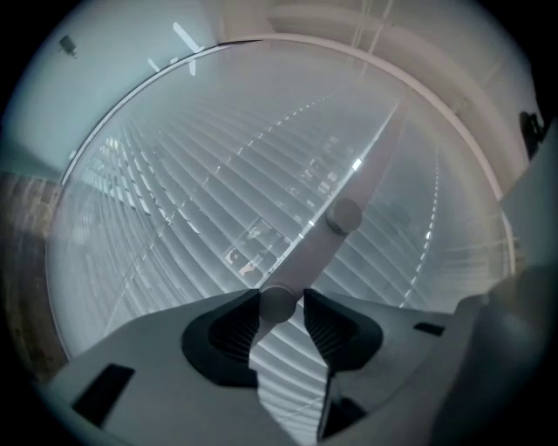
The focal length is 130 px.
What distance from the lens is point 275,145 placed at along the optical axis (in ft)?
0.612

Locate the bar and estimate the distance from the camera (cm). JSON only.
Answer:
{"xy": [375, 166], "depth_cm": 10.8}

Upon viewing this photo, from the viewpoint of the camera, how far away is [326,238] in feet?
0.335

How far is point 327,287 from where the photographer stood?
143 millimetres

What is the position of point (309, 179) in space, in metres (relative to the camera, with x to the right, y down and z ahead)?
(0.041, -0.059, 0.171)

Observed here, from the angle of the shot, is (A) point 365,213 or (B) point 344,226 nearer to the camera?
(B) point 344,226

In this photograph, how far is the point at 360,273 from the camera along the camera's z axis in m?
0.144

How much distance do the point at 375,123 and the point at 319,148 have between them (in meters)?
0.174

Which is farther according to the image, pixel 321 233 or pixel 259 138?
pixel 259 138

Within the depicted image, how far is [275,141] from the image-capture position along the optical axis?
0.188 m

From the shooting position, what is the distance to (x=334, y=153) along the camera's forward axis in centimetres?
17.9

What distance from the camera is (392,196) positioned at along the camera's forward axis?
164 millimetres

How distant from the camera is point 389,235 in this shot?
0.151m

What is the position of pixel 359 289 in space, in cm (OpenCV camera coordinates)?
(10.0, 8.4, 14.0)

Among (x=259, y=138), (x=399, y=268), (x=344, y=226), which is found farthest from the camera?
(x=259, y=138)

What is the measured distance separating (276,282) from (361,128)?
292 mm

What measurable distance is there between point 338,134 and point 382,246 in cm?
19.1

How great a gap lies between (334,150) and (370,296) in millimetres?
216
